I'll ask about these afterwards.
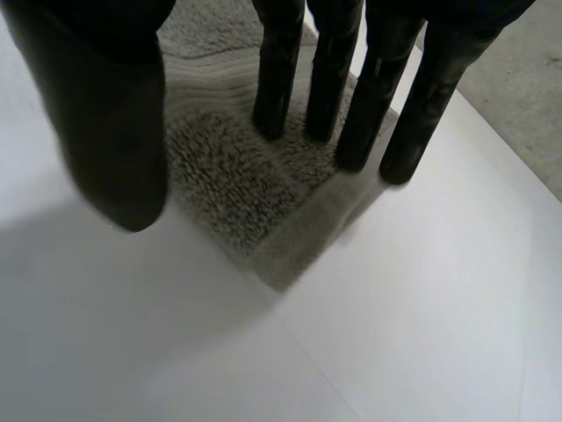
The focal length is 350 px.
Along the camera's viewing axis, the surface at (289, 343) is 6.4 inches out.
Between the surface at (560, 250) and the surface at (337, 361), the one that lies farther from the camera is the surface at (560, 250).
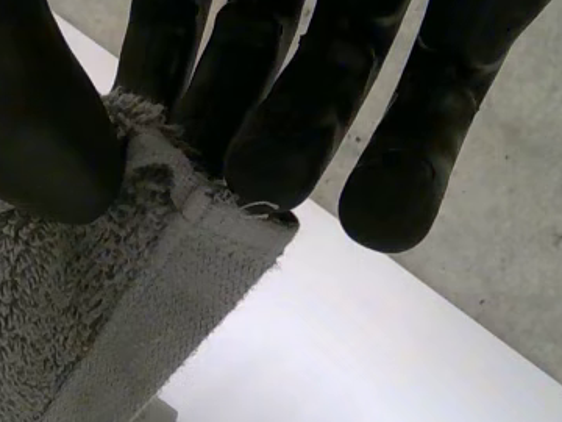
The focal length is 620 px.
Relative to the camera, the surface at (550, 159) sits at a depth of 22.3 inches.
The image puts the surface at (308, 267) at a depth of 20.7 inches.
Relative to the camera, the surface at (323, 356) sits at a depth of 16.3 inches.
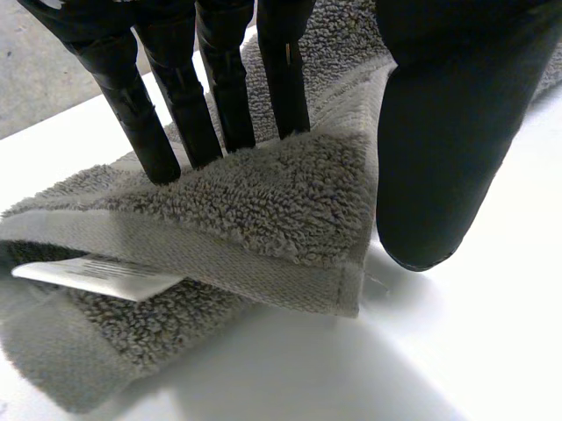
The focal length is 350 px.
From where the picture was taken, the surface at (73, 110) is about 19.5 inches away.
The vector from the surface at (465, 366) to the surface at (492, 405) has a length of 0.8 inches.
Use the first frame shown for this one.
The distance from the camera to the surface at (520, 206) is 14.5 inches.
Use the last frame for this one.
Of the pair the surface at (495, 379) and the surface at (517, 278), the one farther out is the surface at (517, 278).
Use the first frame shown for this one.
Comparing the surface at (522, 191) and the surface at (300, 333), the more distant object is the surface at (522, 191).
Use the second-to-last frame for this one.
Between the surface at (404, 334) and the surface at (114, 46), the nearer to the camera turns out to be the surface at (404, 334).
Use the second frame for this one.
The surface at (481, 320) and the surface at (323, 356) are 9.9 inches apart.
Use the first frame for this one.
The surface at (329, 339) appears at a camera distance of 6.8 inches.
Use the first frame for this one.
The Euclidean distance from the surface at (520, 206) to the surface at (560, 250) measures 2.3 inches.
